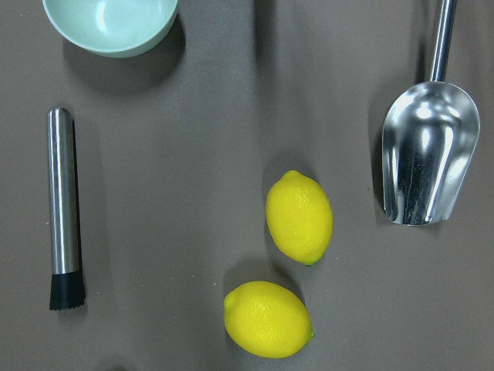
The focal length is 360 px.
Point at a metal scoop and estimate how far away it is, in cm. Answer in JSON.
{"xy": [428, 154], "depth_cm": 37.1}
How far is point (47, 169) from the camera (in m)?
0.386
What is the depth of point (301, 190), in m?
0.334
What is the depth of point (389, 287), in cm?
38.4
